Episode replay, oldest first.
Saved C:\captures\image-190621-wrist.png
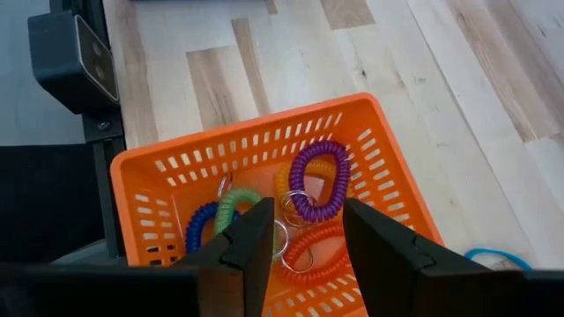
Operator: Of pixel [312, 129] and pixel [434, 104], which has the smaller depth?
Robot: Pixel [312, 129]
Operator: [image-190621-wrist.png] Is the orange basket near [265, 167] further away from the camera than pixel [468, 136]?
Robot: No
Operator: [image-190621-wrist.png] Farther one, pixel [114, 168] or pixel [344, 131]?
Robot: Pixel [344, 131]
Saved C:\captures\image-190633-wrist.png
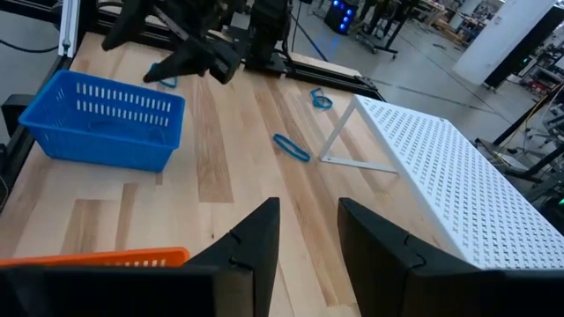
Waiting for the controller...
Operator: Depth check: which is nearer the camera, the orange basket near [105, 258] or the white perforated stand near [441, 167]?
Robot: The orange basket
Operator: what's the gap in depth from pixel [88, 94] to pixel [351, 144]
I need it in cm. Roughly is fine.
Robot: 23 cm
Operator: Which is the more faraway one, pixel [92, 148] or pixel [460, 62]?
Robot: Pixel [460, 62]
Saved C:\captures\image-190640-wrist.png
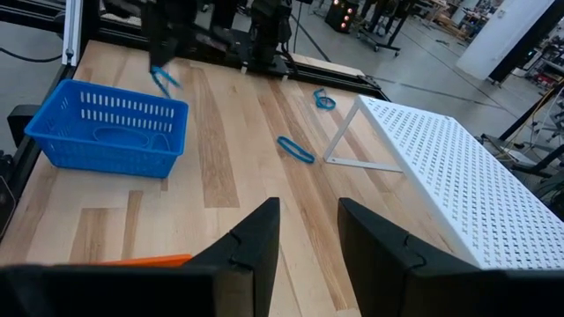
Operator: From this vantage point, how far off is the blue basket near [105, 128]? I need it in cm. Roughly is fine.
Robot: 40 cm
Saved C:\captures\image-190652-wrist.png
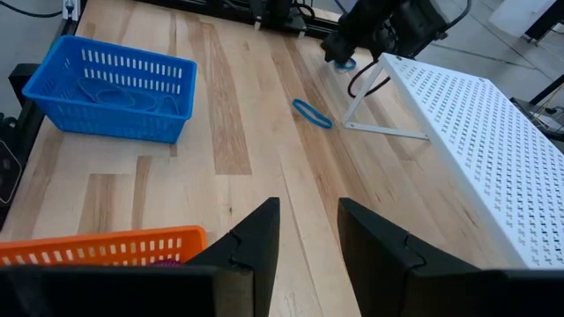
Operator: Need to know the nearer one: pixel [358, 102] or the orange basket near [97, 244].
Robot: The orange basket near [97, 244]
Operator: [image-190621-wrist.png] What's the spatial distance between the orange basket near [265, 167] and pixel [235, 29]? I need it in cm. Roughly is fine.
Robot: 13 cm
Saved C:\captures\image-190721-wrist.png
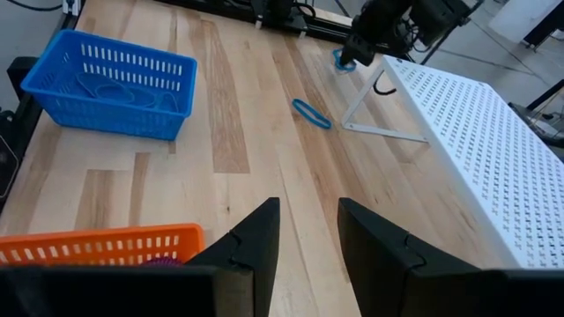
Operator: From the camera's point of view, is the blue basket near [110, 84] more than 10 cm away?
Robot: Yes
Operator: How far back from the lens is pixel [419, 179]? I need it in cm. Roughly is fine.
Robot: 48 cm
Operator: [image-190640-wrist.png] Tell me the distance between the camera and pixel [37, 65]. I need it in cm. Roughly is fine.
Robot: 47 cm
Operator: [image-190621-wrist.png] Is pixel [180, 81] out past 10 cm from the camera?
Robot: Yes
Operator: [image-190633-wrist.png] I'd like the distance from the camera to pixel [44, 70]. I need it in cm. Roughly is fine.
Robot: 46 cm
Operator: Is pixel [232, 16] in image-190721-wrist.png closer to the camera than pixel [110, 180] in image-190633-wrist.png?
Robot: No
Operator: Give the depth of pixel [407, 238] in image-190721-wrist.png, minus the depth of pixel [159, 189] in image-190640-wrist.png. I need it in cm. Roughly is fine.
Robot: -29 cm
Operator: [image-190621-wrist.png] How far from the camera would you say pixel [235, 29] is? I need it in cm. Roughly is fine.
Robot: 25 cm
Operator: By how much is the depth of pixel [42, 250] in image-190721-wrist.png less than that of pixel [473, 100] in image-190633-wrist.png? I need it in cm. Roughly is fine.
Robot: 430 cm
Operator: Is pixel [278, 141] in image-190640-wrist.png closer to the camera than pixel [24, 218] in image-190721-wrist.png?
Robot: No
